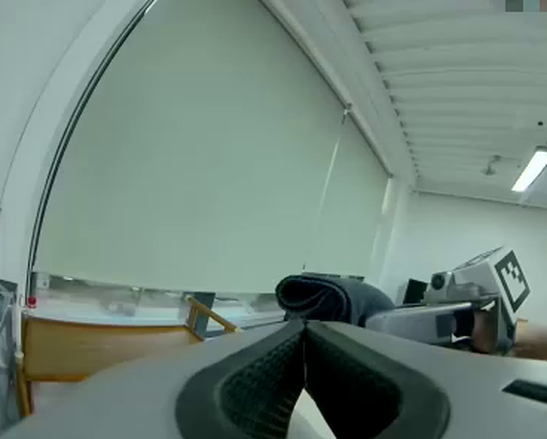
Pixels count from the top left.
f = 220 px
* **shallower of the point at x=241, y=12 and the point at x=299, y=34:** point at x=241, y=12
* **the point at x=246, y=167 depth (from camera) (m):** 1.34
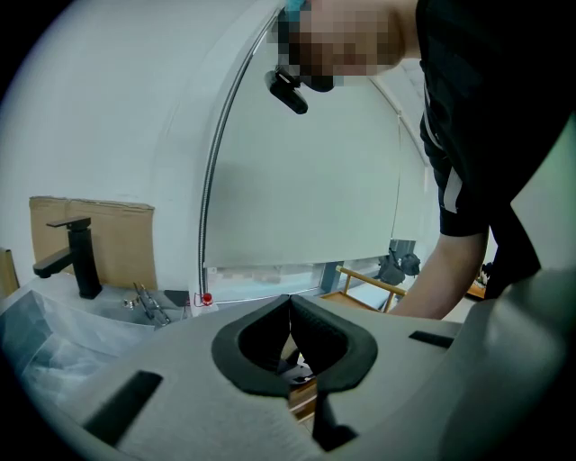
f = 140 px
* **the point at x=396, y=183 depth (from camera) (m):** 1.19
